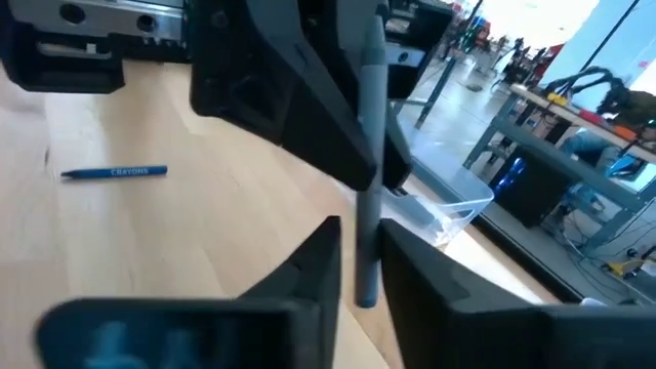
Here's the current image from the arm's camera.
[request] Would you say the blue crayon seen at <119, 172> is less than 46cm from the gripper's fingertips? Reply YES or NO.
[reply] YES.
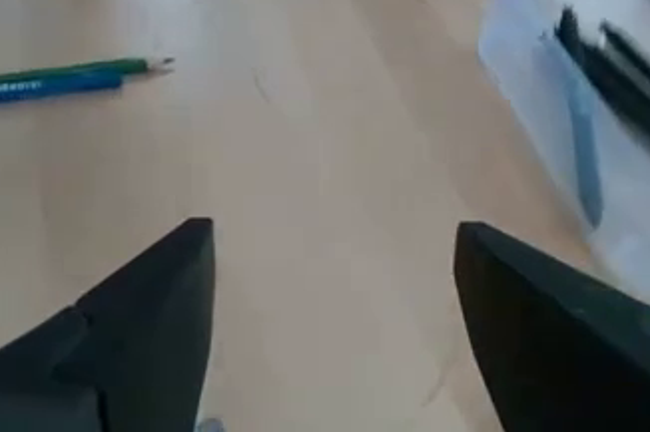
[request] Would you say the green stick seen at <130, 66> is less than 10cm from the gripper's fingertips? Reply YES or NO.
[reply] NO.
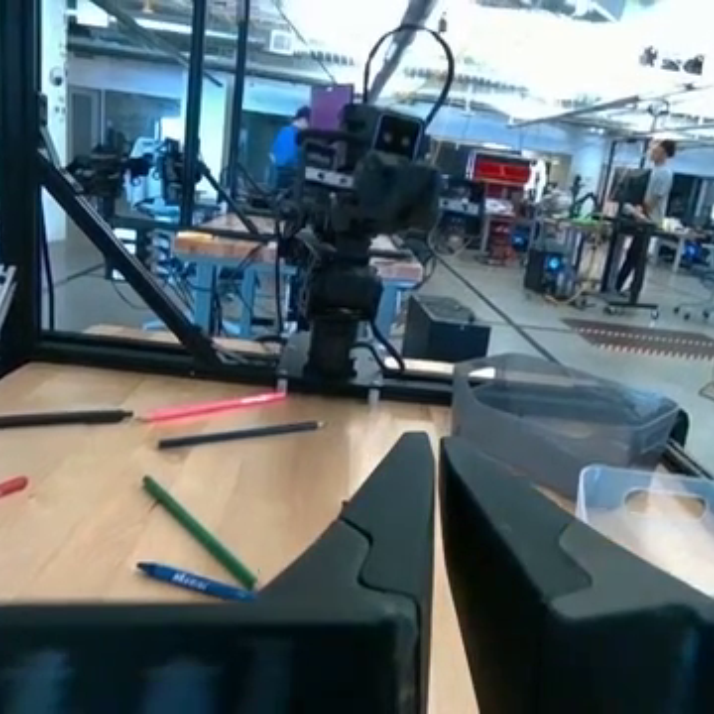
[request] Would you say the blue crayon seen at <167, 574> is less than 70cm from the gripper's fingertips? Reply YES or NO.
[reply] YES.
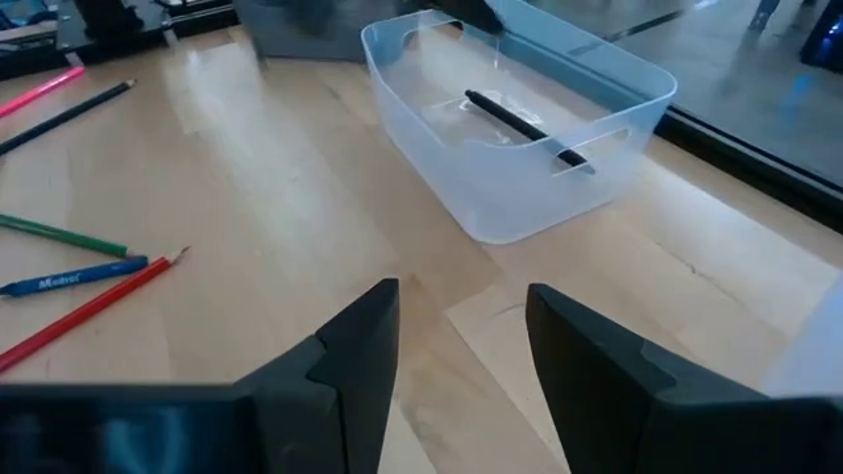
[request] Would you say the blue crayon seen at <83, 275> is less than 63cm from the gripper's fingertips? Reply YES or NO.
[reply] YES.
